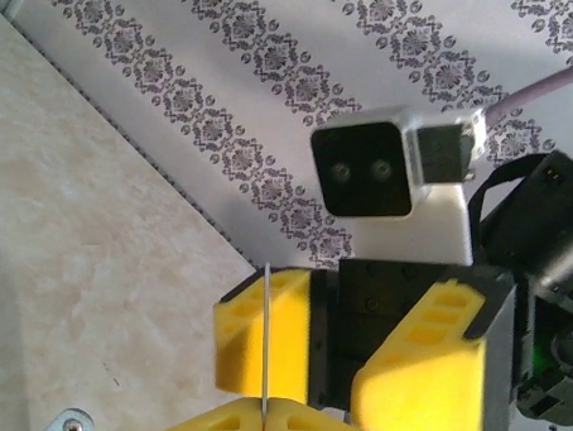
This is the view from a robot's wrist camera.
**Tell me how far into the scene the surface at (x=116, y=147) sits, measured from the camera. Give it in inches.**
24.5 in, roughly.

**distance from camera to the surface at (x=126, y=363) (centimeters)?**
It's about 37.4 cm away.

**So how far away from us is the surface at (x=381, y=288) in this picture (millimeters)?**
210 mm, roughly.

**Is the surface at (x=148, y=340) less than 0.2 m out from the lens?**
No

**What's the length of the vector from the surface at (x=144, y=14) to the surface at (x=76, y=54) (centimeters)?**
Looks like 12.3 cm.

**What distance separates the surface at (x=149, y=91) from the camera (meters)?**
Maybe 0.718 m.

